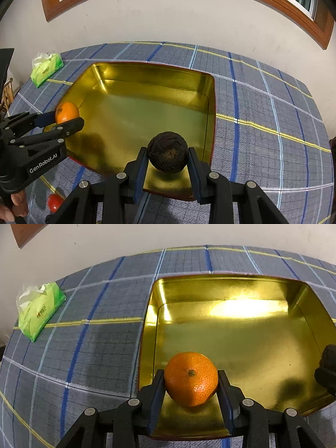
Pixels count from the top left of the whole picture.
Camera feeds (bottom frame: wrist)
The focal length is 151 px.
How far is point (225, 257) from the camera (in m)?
0.301
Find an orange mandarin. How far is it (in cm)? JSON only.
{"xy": [190, 379], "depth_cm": 9.6}
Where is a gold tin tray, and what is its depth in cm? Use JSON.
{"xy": [150, 315], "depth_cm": 16.3}
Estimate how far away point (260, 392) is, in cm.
14.7
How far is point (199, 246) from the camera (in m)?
0.336
